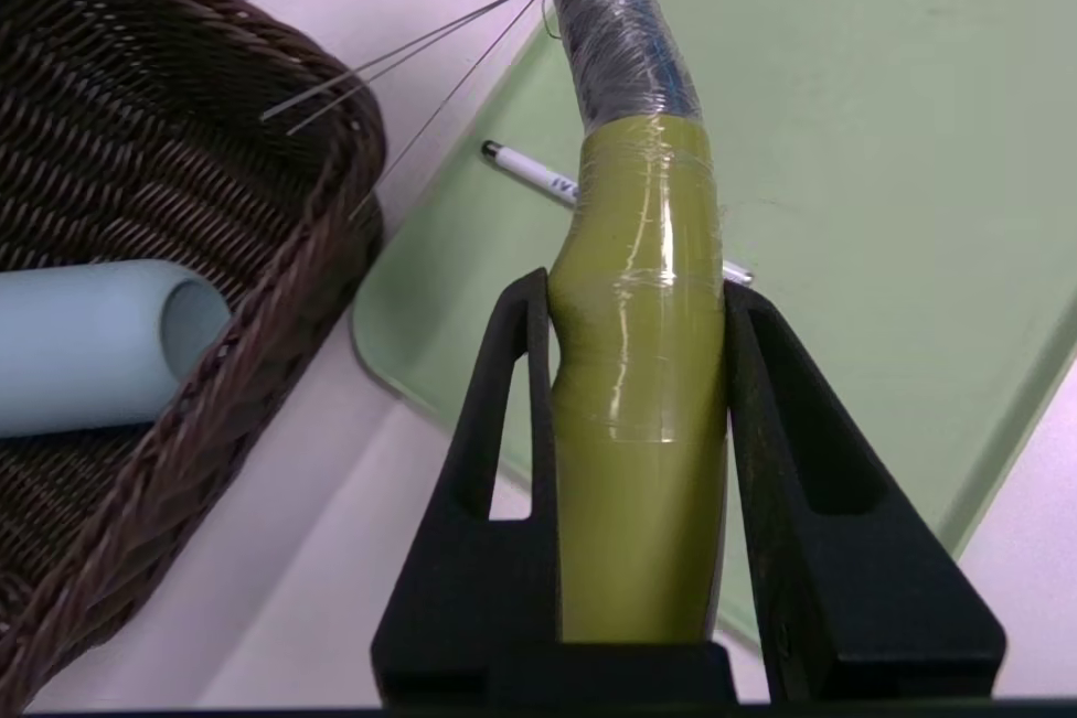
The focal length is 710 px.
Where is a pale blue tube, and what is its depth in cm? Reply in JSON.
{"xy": [40, 366], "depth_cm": 26.9}
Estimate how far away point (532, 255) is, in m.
0.32
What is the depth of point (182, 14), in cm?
26.9
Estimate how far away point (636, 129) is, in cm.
10.4
